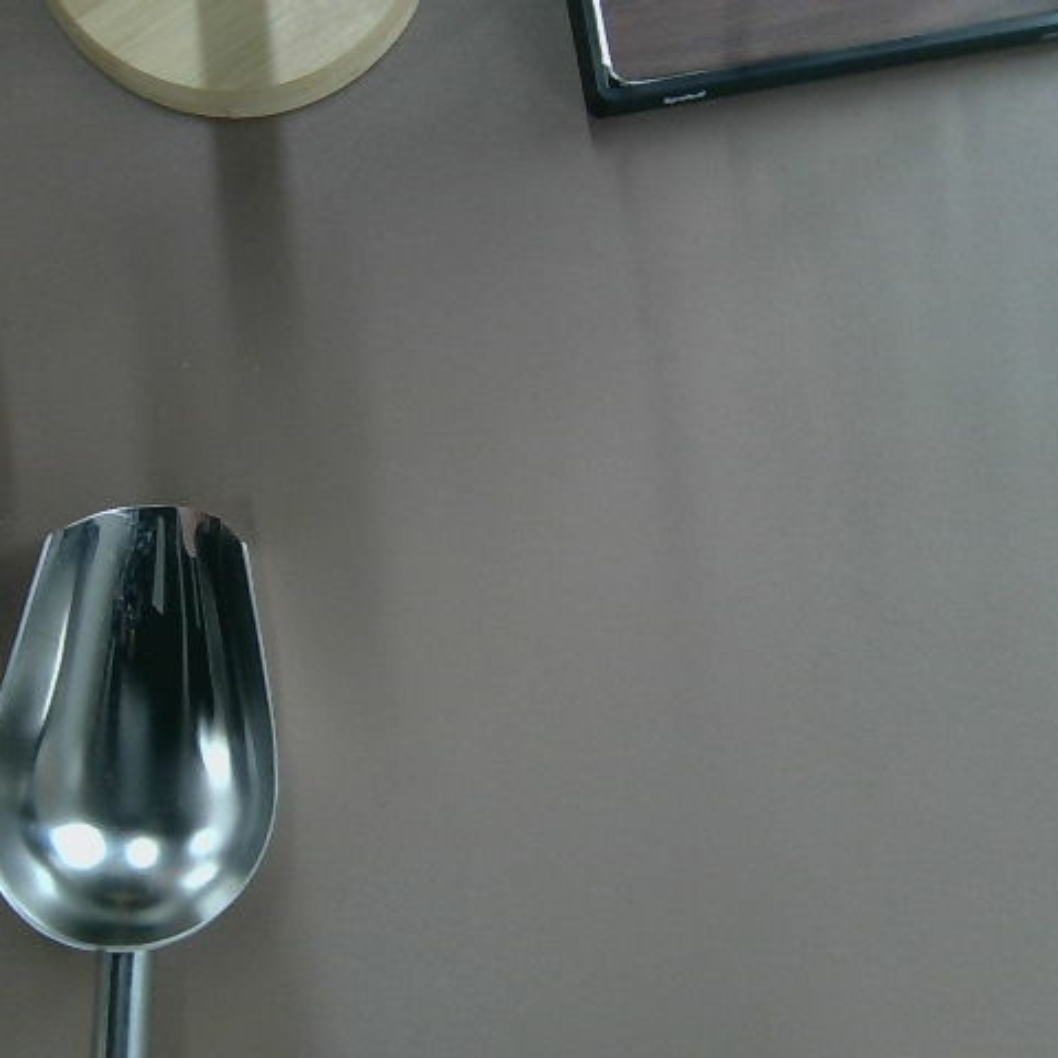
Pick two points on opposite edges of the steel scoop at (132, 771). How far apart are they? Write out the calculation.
Real size ≈ 15.1 cm
Endpoints: (96, 950), (187, 510)
Size in the image = √((187 − 96)² + (950 − 510)²) = 449 px
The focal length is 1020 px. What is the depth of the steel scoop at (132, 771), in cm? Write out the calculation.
Depth = focal length × real size ÷ size in the image = 1020 × 15.1 ÷ 449 = 34.3 cm
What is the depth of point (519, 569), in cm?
38.7
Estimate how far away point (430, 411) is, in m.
0.386
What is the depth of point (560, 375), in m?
0.388
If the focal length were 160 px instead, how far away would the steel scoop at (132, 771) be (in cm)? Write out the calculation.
Depth = focal length × real size ÷ size in the image = 160 × 15.1 ÷ 449 = 5.4 cm
